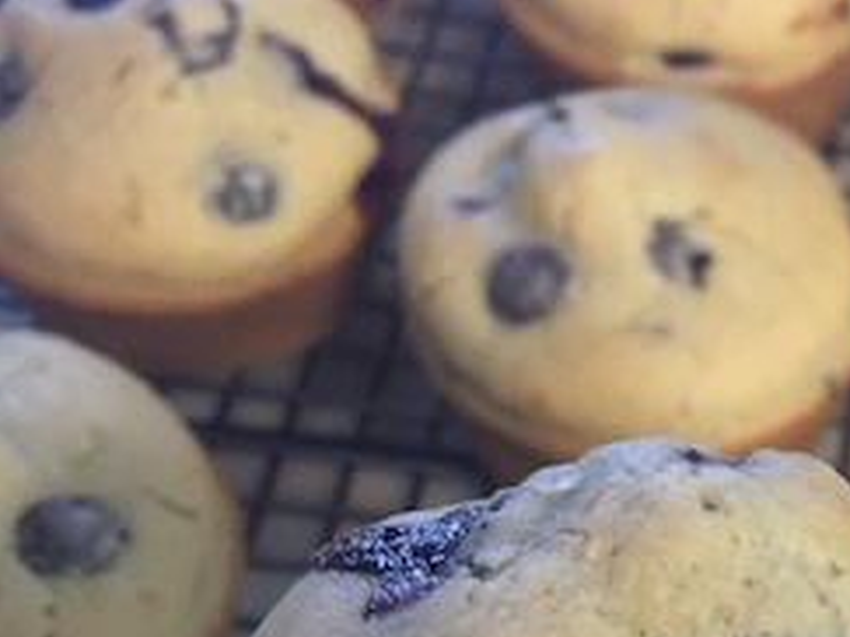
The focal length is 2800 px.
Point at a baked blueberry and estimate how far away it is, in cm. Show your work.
Position in the image: (404, 554)
Edge pixels: (316, 568), (484, 512)
Apparent span = √((484 - 316)² + (568 - 512)²) = 177 px
Actual span ≈ 1.3 cm
Depth = focal length · actual span / apparent span = 2800 · 1.3 / 177 = 20.6 cm
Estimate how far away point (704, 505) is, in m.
0.198
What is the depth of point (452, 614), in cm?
19.7
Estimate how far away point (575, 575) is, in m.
0.196
